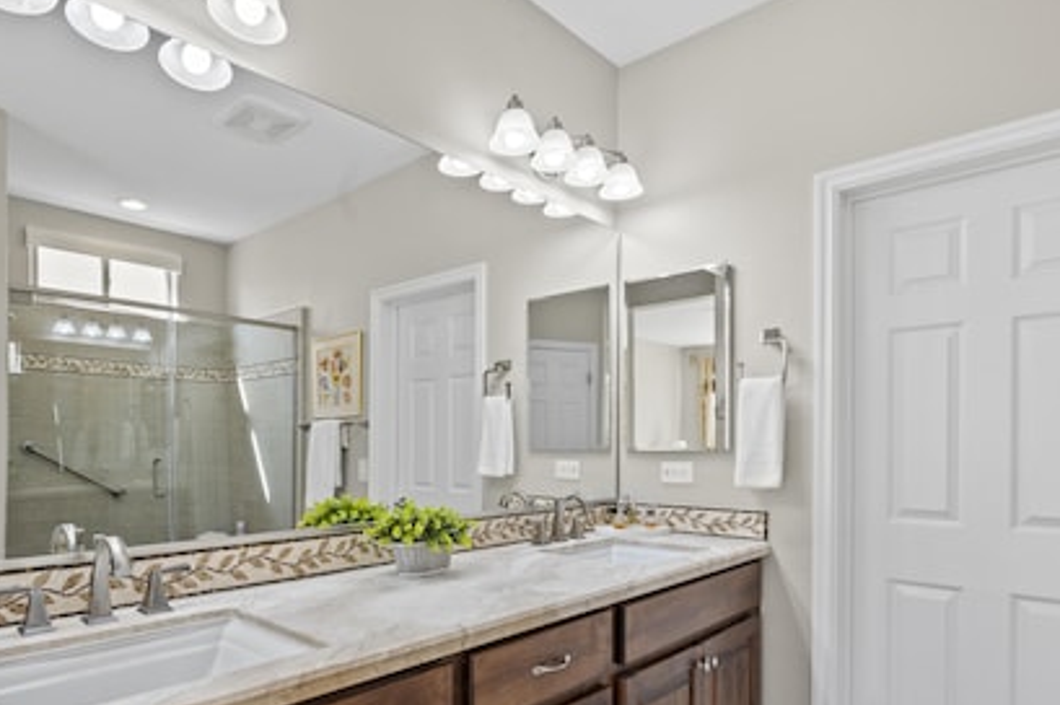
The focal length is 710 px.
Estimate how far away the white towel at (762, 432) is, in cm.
234.0
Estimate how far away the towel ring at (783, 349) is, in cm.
234.1
